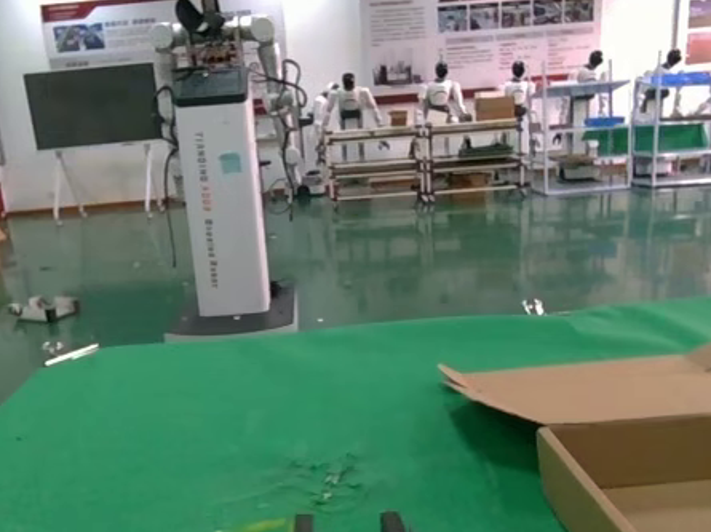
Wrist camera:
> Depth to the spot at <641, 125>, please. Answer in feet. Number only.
19.6
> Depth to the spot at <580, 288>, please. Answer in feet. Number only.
11.6
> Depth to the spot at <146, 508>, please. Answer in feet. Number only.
1.6
